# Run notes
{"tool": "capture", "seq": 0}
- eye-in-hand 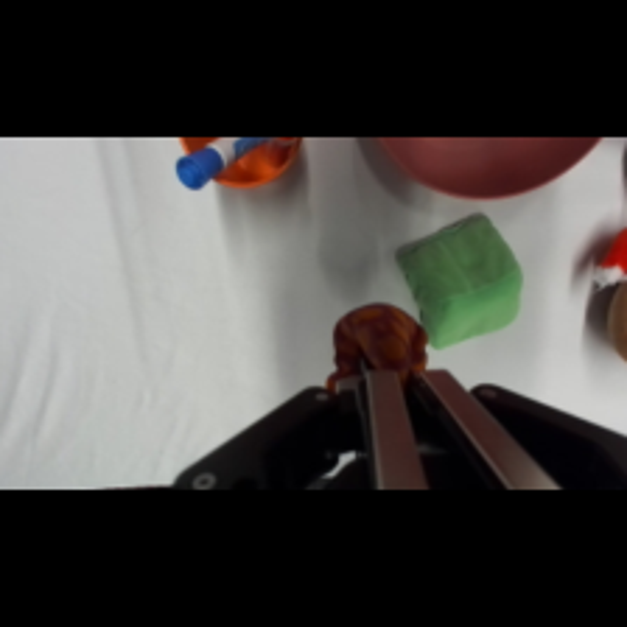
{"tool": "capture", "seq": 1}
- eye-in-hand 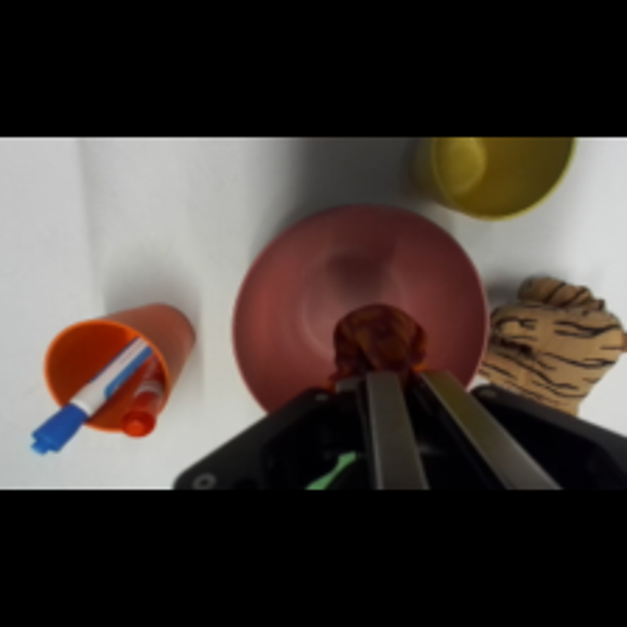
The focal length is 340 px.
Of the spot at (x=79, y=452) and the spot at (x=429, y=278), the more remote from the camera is the spot at (x=79, y=452).
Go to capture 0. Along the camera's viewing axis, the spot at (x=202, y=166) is 7.6 inches out.
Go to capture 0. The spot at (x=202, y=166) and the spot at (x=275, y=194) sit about 4.2 inches from each other.
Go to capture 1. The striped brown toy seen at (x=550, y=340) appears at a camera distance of 9.1 inches.
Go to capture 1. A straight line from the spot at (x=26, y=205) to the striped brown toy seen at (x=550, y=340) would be 15.7 inches long.
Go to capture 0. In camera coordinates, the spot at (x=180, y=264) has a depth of 12.2 inches.
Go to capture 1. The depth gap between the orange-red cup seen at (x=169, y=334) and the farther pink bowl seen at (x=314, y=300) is 1.7 inches.
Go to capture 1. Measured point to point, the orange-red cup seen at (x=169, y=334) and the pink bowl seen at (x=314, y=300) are 4.5 inches apart.
